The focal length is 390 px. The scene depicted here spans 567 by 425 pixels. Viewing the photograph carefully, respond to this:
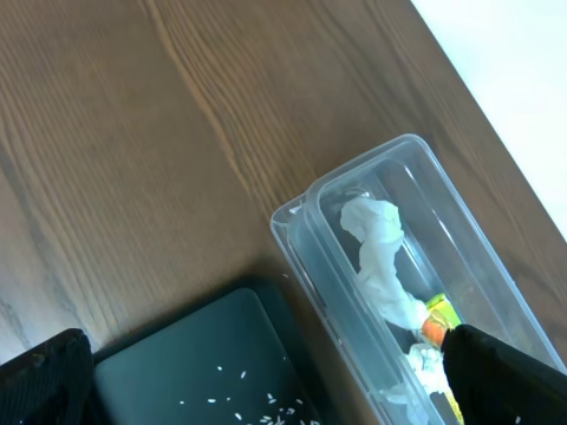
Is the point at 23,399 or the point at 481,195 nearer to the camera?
the point at 23,399

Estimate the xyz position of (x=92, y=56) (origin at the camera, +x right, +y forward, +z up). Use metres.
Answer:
(-0.197, 0.384, 0.161)

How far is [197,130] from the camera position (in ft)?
1.309

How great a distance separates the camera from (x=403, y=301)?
387 millimetres

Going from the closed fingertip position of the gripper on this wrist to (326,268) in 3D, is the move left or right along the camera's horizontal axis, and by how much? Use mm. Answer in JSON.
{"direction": "right", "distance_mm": 47}

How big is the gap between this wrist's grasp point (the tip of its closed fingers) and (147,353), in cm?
27.4

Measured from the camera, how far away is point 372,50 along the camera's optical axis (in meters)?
0.503

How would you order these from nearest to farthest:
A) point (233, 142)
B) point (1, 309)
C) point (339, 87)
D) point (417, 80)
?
point (1, 309)
point (233, 142)
point (339, 87)
point (417, 80)

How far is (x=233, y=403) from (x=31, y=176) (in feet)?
0.904

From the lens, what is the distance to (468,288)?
394 millimetres

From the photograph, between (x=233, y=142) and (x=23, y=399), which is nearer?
(x=23, y=399)

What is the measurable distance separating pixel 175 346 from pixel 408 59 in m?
0.454

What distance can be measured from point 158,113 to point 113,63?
0.234 ft

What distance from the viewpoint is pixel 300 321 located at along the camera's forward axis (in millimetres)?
381

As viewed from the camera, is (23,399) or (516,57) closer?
(23,399)

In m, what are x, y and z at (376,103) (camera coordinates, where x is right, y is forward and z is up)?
(0.114, 0.482, 0.136)

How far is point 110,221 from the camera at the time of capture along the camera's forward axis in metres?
0.349

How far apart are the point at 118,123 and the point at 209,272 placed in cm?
17.4

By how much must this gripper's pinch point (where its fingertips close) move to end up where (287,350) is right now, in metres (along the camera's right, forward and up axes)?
(0.009, 0.273, -0.098)

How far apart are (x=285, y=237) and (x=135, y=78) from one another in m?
0.228

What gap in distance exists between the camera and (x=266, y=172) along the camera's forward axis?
41.1cm

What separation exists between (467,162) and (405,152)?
7.47 inches

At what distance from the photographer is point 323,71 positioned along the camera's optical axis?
0.470 meters

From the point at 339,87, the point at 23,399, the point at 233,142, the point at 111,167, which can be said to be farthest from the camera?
the point at 339,87

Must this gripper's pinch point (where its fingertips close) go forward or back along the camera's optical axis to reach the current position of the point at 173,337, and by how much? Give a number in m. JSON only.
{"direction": "forward", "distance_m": 0.243}

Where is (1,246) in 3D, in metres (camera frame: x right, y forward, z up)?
(-0.243, 0.316, -0.029)

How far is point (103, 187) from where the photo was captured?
355 mm
